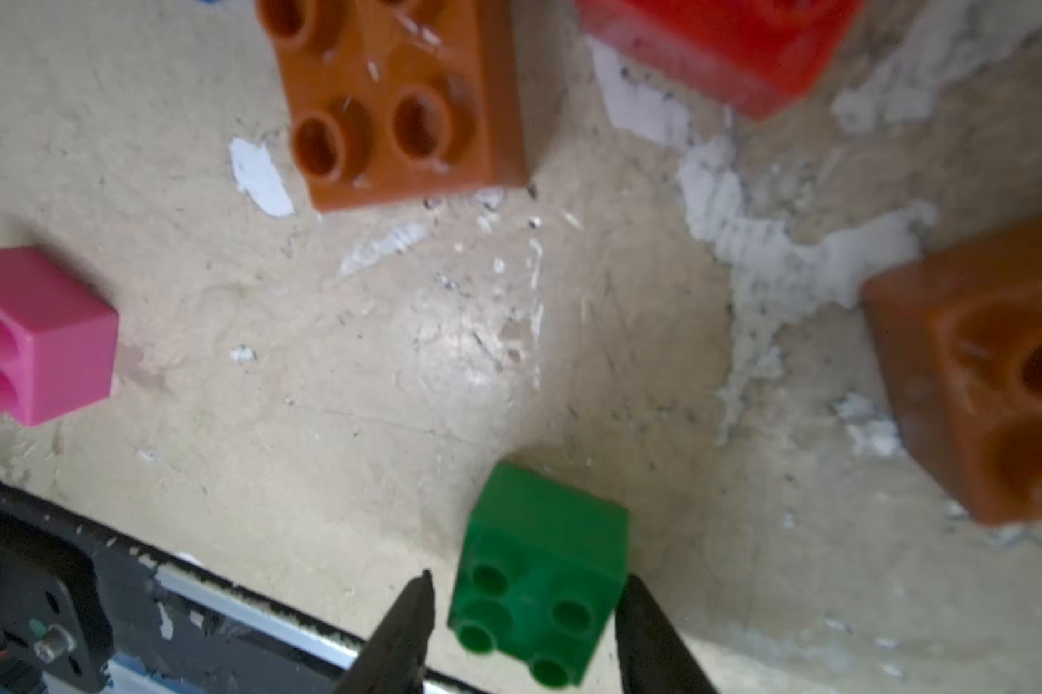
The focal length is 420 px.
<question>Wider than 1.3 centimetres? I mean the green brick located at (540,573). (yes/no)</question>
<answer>Yes.</answer>
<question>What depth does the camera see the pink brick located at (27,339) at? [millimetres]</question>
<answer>The z-distance from the camera to the pink brick located at (27,339) is 101 millimetres.</answer>
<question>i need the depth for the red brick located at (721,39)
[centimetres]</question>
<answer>From the viewpoint of this photo, the red brick located at (721,39) is 4.9 centimetres away.</answer>
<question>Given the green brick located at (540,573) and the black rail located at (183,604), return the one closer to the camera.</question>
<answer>When the green brick located at (540,573) and the black rail located at (183,604) are compared by distance to the camera, the closer is the green brick.</answer>
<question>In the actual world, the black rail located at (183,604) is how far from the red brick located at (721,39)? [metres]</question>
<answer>The distance separating the black rail located at (183,604) and the red brick located at (721,39) is roughly 0.221 metres.</answer>
